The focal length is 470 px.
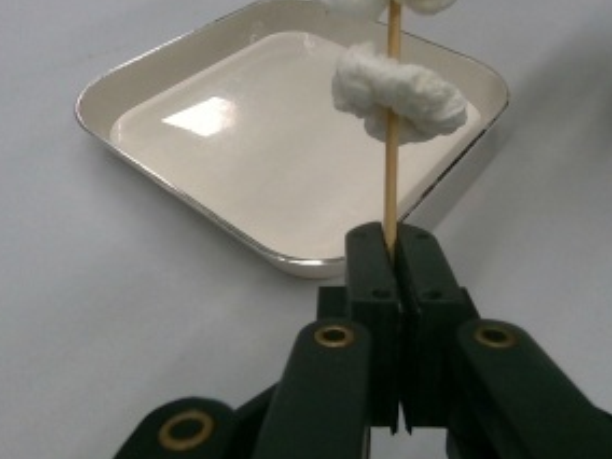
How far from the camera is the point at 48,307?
15.9cm

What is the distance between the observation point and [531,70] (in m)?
0.25

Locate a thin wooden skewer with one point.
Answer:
(393,160)

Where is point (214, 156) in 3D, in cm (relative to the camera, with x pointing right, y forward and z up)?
(-3.9, 20.5, 3.1)

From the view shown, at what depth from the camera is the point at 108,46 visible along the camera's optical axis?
0.27 meters

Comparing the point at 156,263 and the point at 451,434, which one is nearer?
the point at 451,434

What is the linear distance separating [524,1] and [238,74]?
20.8 cm

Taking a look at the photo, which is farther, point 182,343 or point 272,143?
point 272,143

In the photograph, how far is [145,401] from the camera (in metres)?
0.14

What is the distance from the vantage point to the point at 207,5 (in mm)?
301

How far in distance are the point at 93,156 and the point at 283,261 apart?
4.37 inches

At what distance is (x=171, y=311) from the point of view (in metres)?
0.16

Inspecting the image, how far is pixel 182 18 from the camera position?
0.29m

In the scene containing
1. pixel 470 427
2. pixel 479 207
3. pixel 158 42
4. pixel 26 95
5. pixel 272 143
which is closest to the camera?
pixel 470 427

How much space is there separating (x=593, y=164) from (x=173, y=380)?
7.64 inches

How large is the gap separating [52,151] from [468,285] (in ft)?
0.60

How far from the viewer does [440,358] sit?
7.6cm

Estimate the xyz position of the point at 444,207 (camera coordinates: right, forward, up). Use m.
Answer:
(0.056, 0.186, 0.009)
